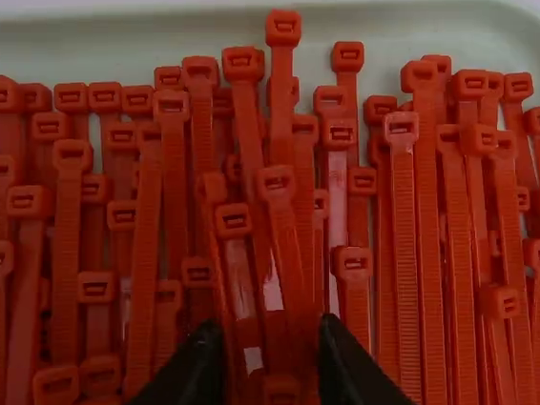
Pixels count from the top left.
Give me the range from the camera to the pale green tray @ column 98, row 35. 10.7 cm
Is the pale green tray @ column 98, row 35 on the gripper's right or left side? Left
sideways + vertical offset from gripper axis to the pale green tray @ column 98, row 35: 5.0 cm left, then 6.9 cm up
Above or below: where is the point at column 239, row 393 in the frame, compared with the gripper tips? Below
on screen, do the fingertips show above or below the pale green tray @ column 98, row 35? Below
